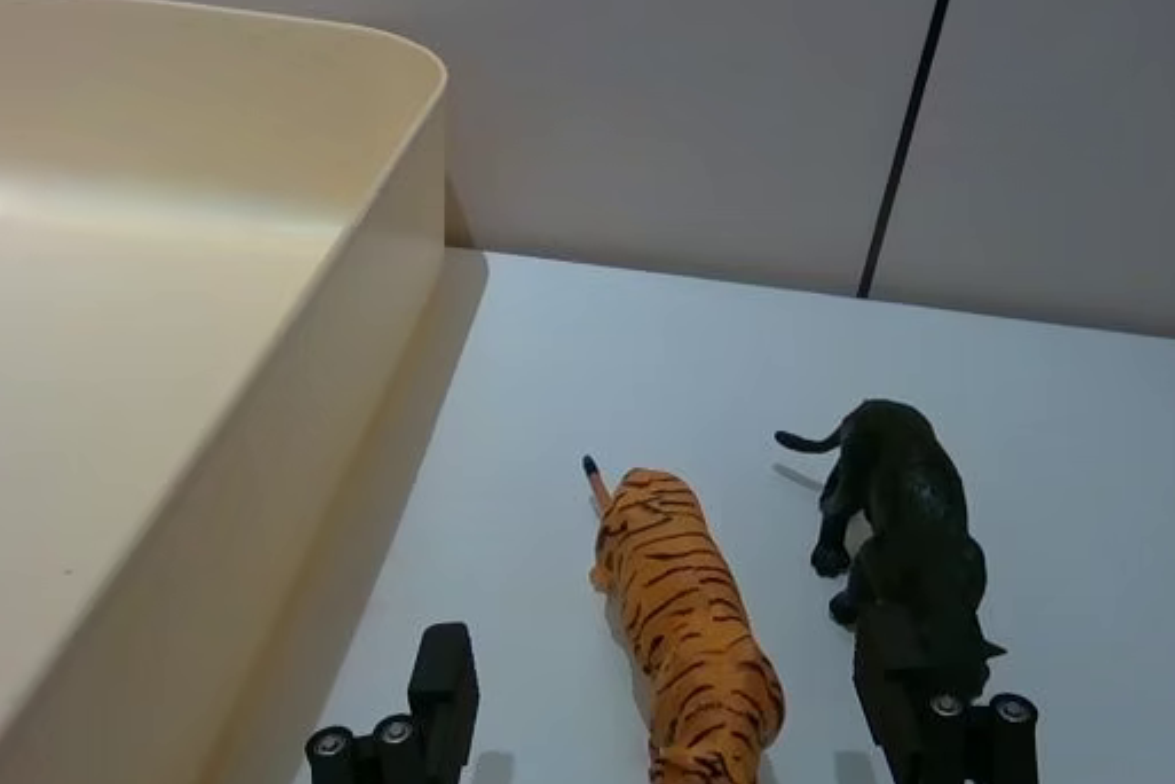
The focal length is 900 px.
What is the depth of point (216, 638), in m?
0.183
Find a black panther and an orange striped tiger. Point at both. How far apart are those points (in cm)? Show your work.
Black panther: pixel (912, 528), depth ≈ 20.4 cm
Orange striped tiger: pixel (683, 638), depth ≈ 17.5 cm
Difference in the image plane ≈ 5.6 cm
Depth difference = 20.4 - 17.5 = 2.9 cm
Total distance = √(difference in the image plane² + depth difference²) = √(5.6² + 2.9²) = 6.3 cm
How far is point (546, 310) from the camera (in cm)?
32.9
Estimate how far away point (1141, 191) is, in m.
0.349
